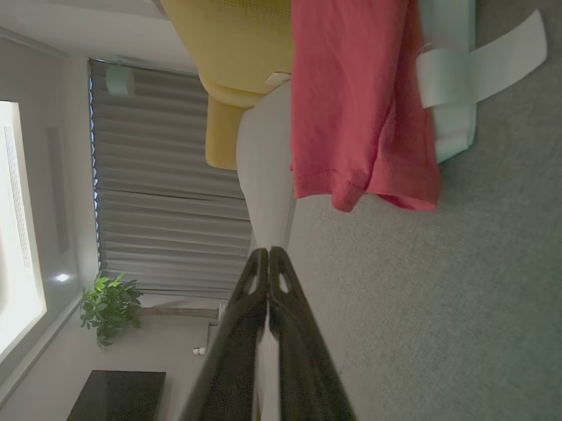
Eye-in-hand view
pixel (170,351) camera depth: 10.2 ft
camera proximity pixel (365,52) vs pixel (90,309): Pixel (365,52)
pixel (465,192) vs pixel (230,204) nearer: Pixel (465,192)
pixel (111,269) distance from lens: 13.0 ft
